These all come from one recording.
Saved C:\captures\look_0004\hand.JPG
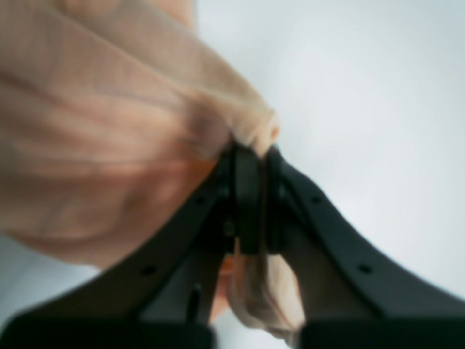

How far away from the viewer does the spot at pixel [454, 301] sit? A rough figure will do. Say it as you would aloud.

Five centimetres

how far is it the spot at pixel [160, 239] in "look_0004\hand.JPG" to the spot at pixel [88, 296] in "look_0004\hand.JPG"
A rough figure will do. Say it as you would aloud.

Two centimetres

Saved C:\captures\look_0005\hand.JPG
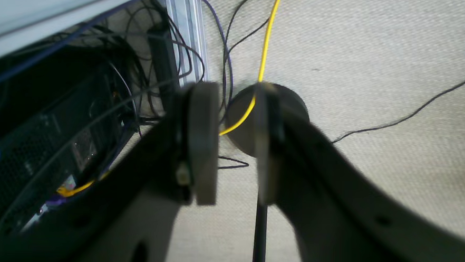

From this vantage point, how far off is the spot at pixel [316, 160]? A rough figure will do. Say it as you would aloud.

Eight centimetres

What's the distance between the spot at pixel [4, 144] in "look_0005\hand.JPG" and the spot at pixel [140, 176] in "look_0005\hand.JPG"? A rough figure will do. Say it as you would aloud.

Forty-three centimetres

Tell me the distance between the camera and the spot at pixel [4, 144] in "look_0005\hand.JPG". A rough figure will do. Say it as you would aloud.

Thirty-nine centimetres

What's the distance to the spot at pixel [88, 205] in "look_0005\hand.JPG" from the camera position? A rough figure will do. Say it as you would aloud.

Six centimetres

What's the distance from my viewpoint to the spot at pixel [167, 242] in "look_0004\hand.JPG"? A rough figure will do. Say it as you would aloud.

Seven centimetres

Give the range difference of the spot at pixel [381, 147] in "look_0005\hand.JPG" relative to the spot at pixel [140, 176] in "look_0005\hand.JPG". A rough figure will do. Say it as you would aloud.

Sixty-seven centimetres

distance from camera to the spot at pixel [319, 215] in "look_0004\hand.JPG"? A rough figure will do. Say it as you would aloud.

Eight centimetres

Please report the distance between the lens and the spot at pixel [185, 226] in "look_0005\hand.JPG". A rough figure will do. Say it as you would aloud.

One hundred three centimetres

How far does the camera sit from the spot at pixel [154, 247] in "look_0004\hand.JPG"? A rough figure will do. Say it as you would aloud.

Seven centimetres

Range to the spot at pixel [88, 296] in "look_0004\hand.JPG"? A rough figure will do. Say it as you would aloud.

Five centimetres

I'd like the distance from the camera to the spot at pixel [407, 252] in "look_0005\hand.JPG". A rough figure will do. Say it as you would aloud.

Five centimetres

